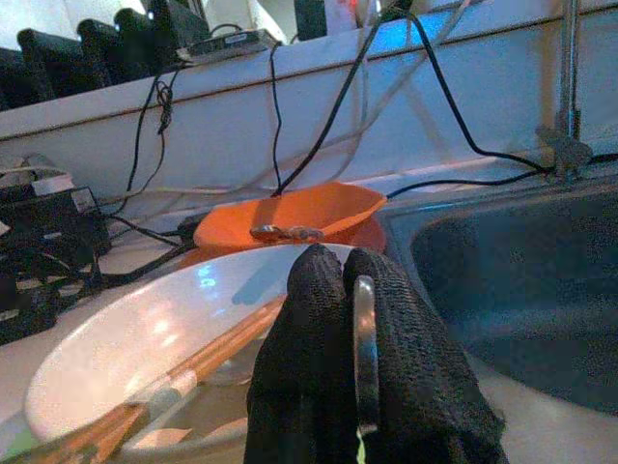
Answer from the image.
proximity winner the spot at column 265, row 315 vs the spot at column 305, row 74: spot at column 265, row 315
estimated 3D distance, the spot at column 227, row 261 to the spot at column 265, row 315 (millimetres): 65
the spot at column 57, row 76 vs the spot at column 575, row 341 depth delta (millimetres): 145
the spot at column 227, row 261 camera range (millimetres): 256
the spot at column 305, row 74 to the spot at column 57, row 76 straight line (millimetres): 405
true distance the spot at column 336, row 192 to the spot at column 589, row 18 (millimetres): 378
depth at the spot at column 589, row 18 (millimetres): 470
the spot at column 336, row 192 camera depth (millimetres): 447
